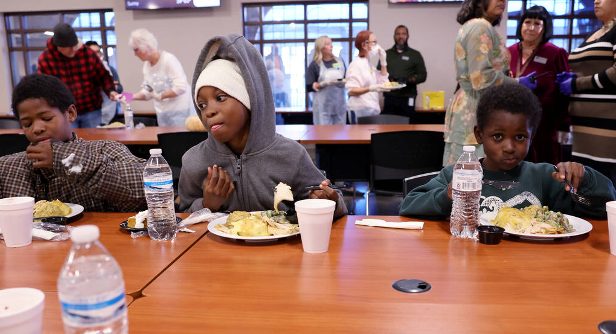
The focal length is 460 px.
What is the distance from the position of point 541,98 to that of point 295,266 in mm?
2567

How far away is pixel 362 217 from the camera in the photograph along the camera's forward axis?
5.28 ft

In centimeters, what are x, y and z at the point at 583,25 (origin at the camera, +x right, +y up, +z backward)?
(458, 236, -760)

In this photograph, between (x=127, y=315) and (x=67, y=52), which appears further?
(x=67, y=52)

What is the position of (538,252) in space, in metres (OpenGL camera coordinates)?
(0.62, -0.23, -1.24)

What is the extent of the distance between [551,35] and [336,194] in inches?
98.0

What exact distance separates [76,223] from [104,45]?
25.3ft

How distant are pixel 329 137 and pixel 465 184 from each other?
7.57ft

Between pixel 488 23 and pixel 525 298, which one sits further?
pixel 488 23

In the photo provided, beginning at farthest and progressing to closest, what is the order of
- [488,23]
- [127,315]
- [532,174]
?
[488,23] → [532,174] → [127,315]

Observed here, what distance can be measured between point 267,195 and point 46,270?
78cm

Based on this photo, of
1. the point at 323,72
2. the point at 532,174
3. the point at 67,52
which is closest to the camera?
the point at 532,174

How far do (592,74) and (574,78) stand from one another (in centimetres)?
14

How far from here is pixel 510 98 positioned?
1.68 meters

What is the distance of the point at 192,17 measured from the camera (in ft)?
26.1

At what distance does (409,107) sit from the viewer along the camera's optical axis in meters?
6.80

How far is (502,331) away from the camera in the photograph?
830mm

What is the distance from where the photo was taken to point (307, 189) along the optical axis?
1.72 meters

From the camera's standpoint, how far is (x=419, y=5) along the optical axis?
745cm

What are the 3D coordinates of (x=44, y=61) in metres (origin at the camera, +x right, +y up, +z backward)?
(-2.44, 0.97, -4.28)

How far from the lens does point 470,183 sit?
1312 mm

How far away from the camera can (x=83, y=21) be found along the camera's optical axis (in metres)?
8.39

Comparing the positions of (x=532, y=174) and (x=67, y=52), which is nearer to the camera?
(x=532, y=174)
